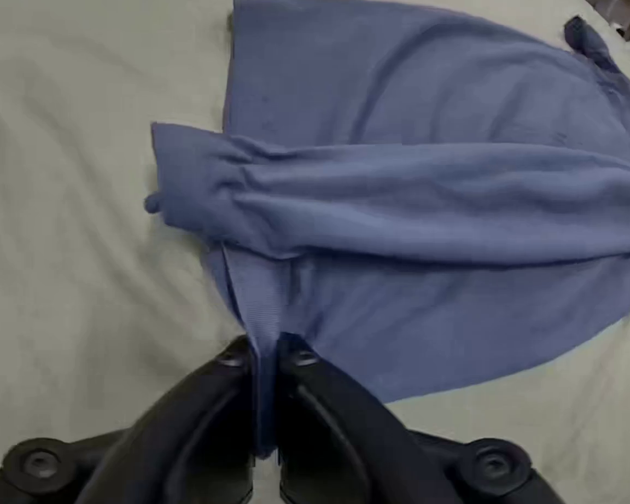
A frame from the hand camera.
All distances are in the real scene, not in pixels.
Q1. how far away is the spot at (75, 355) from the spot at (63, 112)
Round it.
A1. 6 inches

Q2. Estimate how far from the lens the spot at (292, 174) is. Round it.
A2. 6 inches

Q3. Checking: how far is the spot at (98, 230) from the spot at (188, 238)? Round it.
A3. 2 inches

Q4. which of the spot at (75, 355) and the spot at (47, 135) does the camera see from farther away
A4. the spot at (47, 135)

